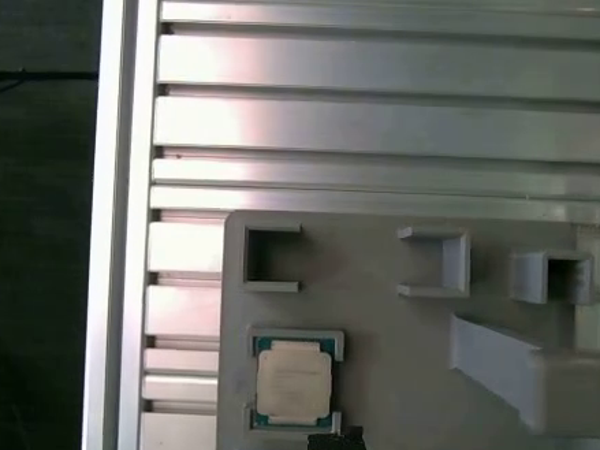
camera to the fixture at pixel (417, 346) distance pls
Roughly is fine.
33 cm

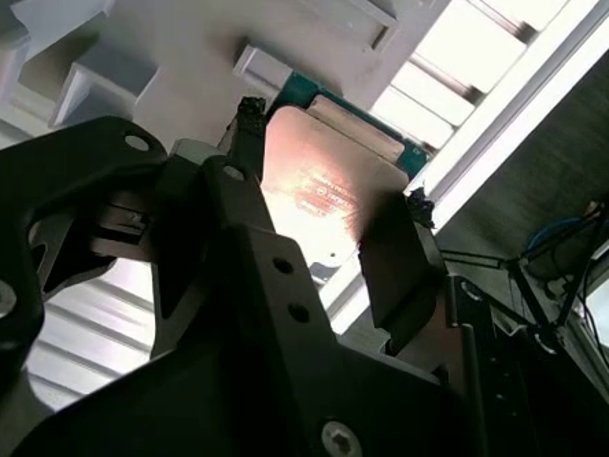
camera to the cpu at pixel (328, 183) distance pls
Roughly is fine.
15 cm

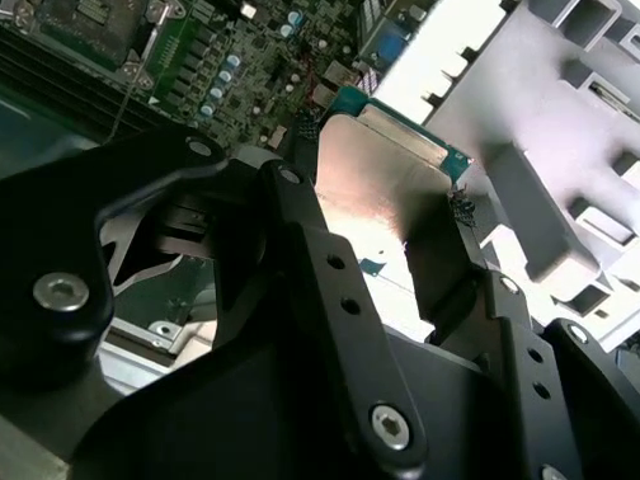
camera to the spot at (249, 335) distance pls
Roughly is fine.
8 cm

